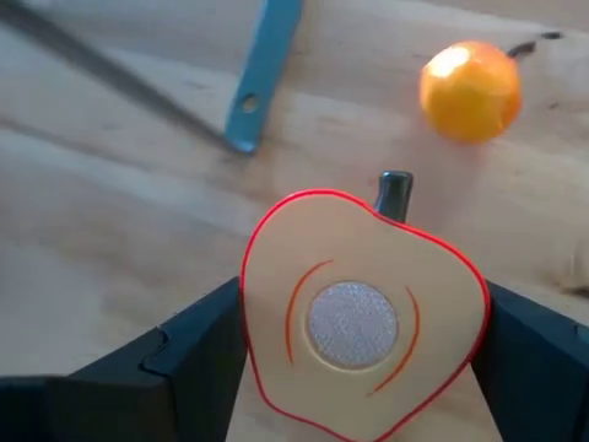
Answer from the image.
Which one is closer to the lens, pixel (417, 242) or pixel (104, 281), in this image?
Answer: pixel (417, 242)
Which one is closer to the lens, pixel (117, 252) or pixel (433, 79), in this image?
Answer: pixel (433, 79)
Which one is closer to the lens, pixel (449, 190) or pixel (502, 312), in this image?
Answer: pixel (502, 312)
